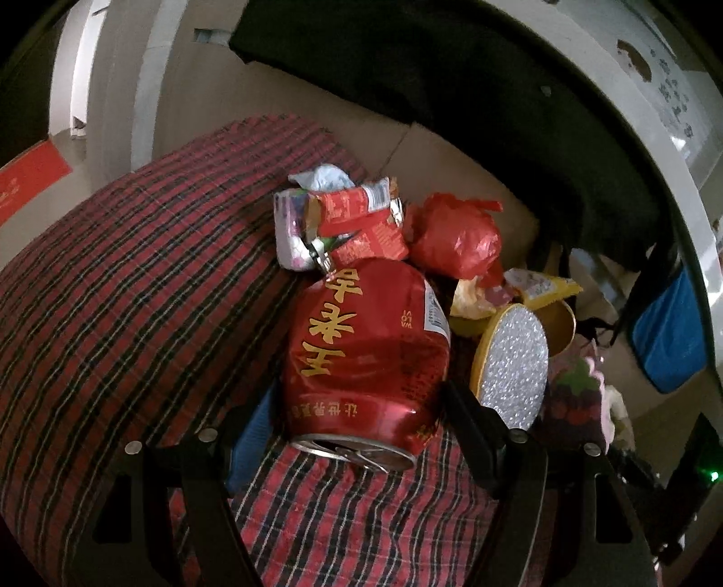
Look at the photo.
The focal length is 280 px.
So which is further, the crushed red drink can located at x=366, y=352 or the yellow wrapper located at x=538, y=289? The yellow wrapper.
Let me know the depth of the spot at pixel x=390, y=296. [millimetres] 136 mm.
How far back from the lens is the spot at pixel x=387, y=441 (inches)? 3.5 in.
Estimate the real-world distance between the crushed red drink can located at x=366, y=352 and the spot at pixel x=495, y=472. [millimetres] 67 mm.
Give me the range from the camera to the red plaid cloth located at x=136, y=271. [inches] 4.9 in.
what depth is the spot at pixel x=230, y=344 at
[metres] 0.134 m.
